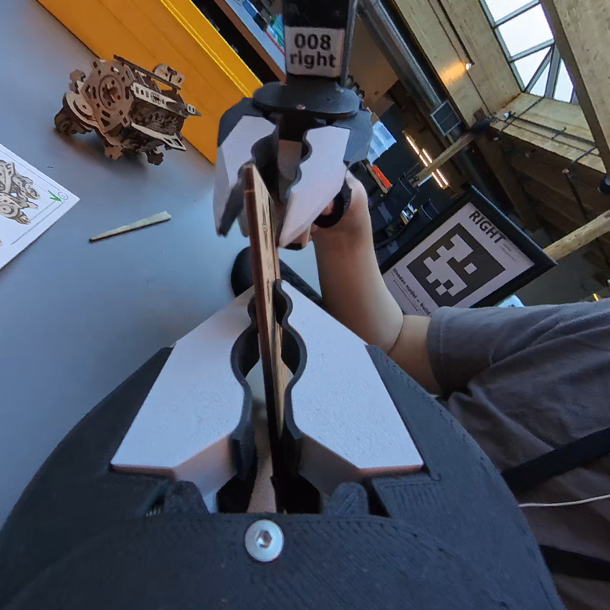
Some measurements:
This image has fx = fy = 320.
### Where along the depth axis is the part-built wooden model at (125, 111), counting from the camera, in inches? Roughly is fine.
10 in

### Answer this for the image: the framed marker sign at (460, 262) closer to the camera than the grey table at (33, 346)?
Nope

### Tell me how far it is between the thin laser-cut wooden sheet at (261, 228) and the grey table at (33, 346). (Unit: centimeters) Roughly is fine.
14 cm

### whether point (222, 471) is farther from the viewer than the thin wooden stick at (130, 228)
Nope

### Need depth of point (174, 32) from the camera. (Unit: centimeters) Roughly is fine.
37 cm

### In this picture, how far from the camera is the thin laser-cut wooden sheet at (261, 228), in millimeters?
105 mm

